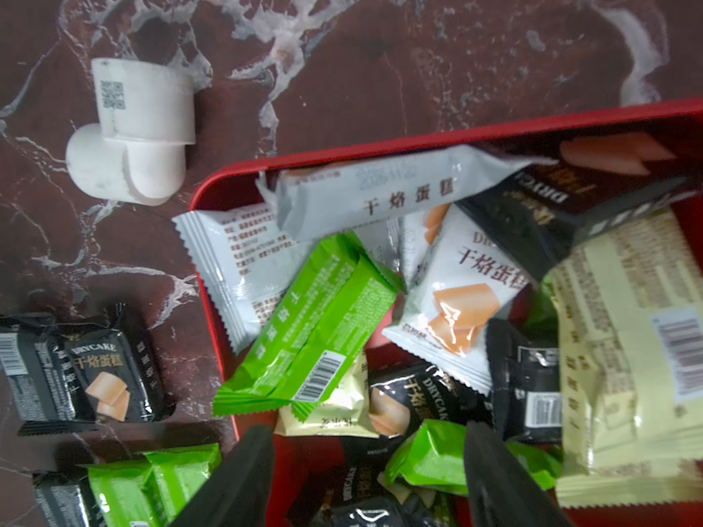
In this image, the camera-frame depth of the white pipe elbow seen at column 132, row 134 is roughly 5.6 in.
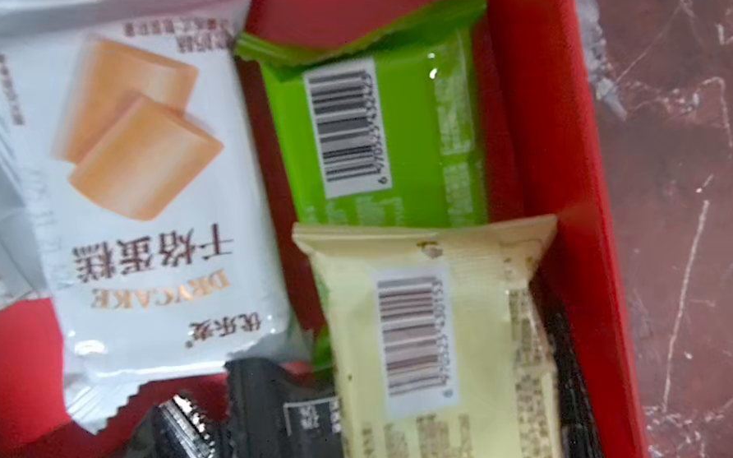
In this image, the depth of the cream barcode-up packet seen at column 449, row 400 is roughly 4.2 in.
